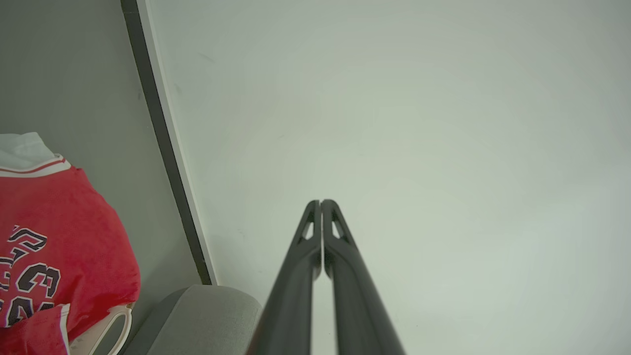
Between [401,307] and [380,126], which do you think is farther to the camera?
[401,307]

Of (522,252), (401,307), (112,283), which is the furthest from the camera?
(401,307)

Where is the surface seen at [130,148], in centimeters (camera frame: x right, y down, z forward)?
(-48.5, -10.8, 61.5)

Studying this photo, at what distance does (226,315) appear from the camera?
2.089ft

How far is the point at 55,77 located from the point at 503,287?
4.900ft

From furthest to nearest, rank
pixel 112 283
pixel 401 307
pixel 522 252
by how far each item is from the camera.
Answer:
pixel 401 307 > pixel 522 252 > pixel 112 283

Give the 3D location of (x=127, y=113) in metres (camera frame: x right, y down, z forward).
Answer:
(-0.483, -0.196, 0.600)

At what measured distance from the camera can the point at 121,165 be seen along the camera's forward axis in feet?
1.925

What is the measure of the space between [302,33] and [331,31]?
0.225 ft

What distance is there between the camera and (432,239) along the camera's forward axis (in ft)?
2.799

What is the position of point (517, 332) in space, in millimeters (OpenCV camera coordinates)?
(952, 675, 1079)

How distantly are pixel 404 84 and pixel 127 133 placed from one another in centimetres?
72.9

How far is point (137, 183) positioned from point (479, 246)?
3.699 feet

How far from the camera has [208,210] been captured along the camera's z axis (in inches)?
32.93

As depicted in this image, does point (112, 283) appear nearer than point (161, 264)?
Yes

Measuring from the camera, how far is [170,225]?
2.600 ft

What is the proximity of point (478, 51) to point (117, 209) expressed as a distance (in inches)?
38.39

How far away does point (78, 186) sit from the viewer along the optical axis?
1.089 feet

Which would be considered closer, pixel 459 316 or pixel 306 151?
pixel 306 151

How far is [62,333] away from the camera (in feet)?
1.119

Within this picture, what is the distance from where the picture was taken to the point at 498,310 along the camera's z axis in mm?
1015

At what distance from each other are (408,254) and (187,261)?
83.0 centimetres

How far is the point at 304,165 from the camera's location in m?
0.743
